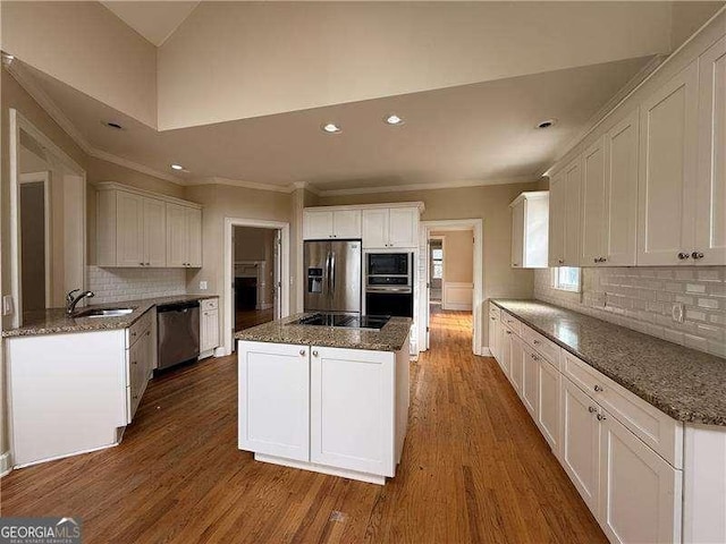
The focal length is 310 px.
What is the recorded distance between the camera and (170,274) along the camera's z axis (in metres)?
4.44

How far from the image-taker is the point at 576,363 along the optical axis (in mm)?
1725

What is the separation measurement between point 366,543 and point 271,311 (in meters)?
7.21

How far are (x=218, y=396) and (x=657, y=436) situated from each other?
332 centimetres

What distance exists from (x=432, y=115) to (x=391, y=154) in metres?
0.98

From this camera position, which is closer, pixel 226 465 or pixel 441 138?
pixel 226 465

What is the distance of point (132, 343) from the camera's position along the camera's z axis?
252 cm

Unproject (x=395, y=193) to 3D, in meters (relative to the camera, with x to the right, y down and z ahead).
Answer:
(0.51, -1.23, 4.84)

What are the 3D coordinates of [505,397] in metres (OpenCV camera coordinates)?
(1.46, 1.28, 3.17)

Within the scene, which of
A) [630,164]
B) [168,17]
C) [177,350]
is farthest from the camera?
[177,350]

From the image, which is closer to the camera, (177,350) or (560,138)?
(560,138)

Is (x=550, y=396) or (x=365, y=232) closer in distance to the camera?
(x=550, y=396)

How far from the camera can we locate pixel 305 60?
8.00ft

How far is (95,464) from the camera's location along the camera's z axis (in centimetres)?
209

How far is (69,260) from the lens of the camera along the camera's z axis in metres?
3.14

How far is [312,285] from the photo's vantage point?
178 inches

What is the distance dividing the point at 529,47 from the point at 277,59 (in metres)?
1.86

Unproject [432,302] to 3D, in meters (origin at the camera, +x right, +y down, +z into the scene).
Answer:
(2.43, 1.04, 10.77)

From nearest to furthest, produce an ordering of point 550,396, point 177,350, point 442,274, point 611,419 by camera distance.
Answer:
point 611,419
point 550,396
point 177,350
point 442,274

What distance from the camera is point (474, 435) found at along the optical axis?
2.47 meters

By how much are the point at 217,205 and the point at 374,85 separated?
3.15 metres

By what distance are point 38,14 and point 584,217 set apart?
402cm

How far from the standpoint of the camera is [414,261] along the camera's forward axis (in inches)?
166
